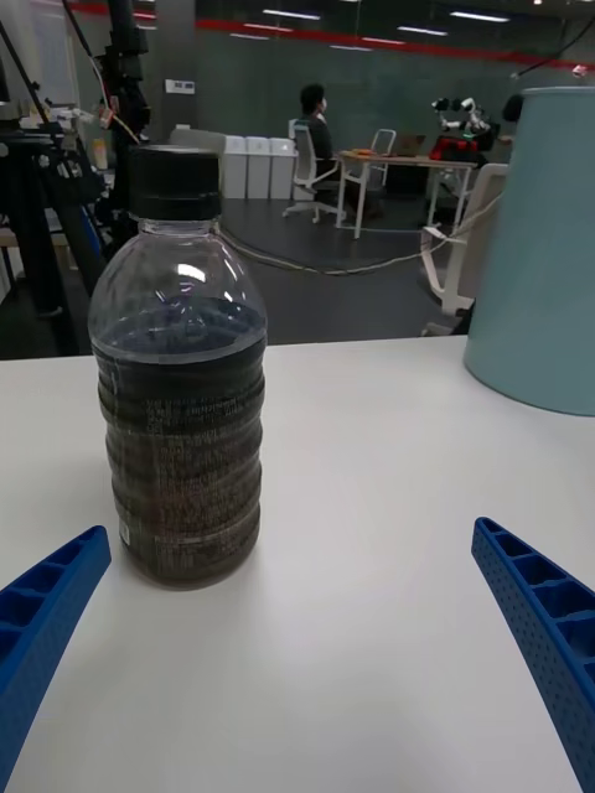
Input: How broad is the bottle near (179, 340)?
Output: About 0.060 meters
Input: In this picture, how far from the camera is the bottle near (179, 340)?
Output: About 0.163 meters
